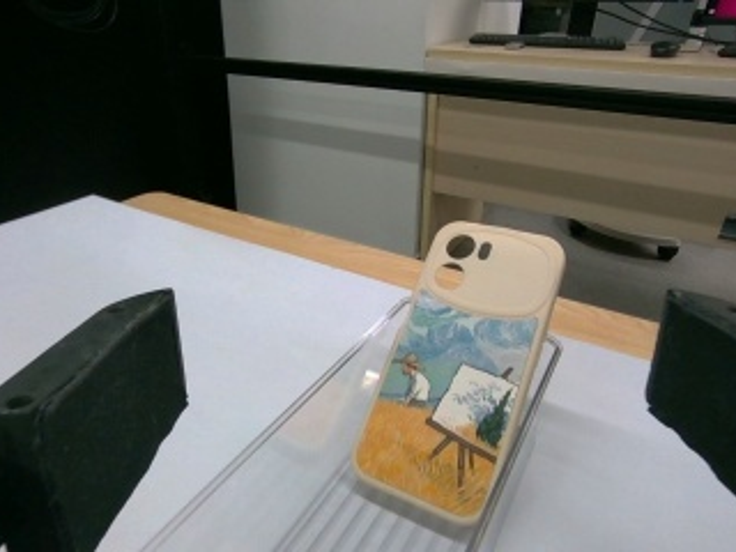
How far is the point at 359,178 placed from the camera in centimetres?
170.5

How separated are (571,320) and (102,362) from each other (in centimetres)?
44.6

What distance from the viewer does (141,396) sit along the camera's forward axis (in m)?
0.073

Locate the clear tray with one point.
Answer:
[263, 461]

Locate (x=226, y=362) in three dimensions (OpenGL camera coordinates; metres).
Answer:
(-0.107, -0.065, -0.377)

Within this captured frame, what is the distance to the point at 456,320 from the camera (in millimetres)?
289

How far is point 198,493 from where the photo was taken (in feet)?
0.901

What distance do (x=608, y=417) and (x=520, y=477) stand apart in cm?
8.6

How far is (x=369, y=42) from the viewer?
4.784 ft

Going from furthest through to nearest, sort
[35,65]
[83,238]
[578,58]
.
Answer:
[35,65] → [578,58] → [83,238]

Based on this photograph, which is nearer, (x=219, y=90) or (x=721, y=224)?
(x=721, y=224)

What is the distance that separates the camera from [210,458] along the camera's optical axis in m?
0.296

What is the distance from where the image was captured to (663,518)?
260 millimetres

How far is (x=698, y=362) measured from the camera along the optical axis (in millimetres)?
76

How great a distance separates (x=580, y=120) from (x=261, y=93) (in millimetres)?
1076

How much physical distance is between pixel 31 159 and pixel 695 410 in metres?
1.665

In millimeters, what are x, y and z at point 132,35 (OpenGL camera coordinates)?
(-710, 725, -1496)

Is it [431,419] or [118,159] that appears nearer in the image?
[431,419]
